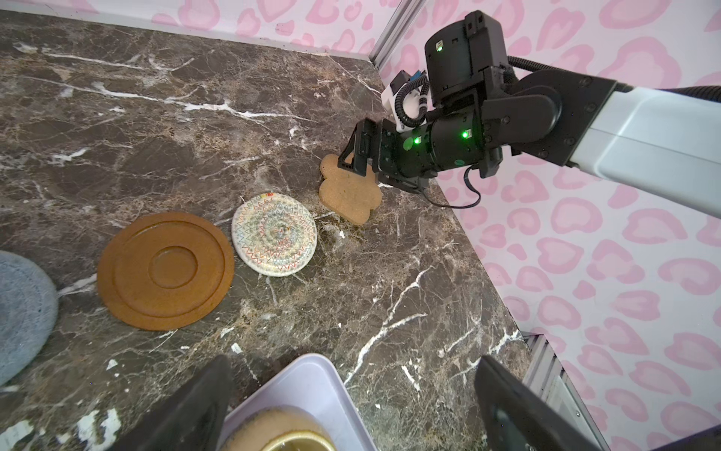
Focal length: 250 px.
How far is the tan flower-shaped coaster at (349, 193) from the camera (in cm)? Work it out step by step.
True size ≈ 10.6 cm
Edge pixels: (322, 182), (381, 201)
Size in the image = sqrt((381 - 322)^2 + (201 - 182)^2) = 62 px
Depth = focal length * true size / size in the image = 250 * 10.6 / 62 = 42.7 cm
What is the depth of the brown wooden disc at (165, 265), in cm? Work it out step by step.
True size ≈ 10.8 cm
Edge pixels: (165, 212), (165, 330)
Size in the image = 330 - 212 = 118 px
Depth = focal length * true size / size in the image = 250 * 10.8 / 118 = 22.9 cm
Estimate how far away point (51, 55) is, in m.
0.27
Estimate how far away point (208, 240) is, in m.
0.27
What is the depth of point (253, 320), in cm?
27.5
